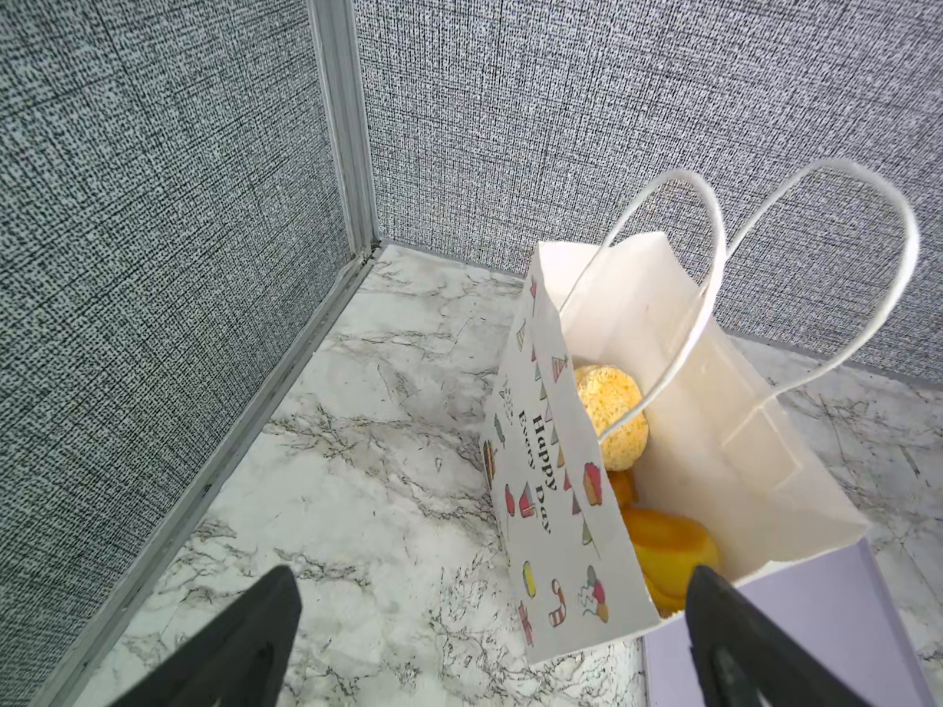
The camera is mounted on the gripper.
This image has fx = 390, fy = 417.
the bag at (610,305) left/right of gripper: Right
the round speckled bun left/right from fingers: 94 millimeters right
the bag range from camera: 328 millimeters
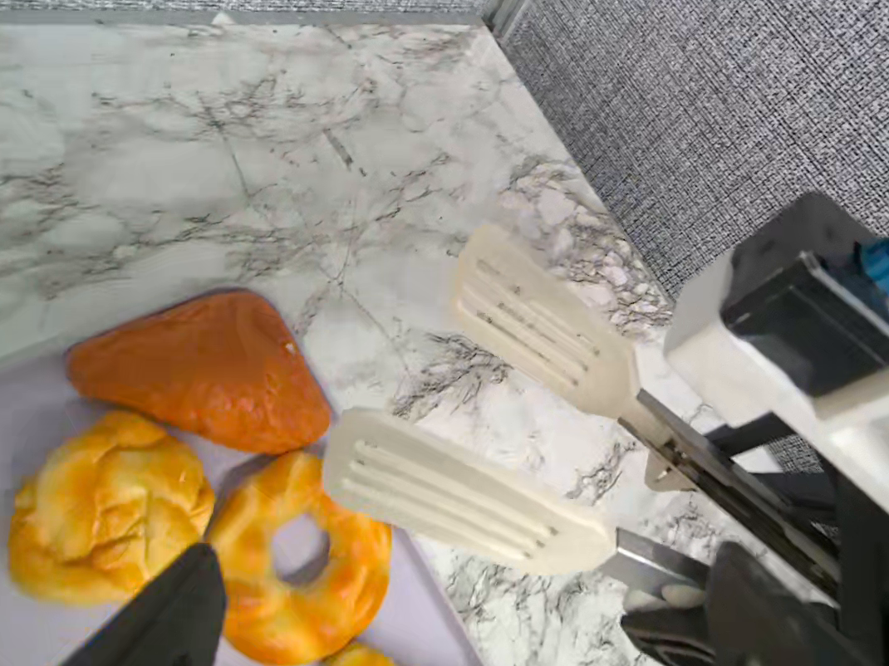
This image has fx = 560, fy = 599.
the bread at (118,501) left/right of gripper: Left
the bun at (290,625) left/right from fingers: 89 millimeters left
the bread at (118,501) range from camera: 269 millimeters
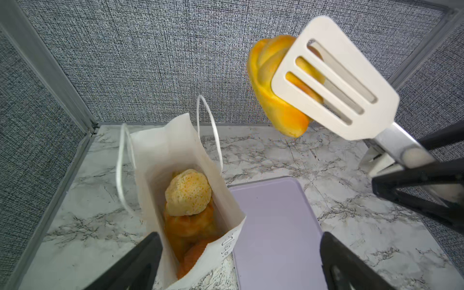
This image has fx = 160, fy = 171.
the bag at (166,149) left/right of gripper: Left
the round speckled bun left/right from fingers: 94 millimeters left
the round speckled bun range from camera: 306 millimeters
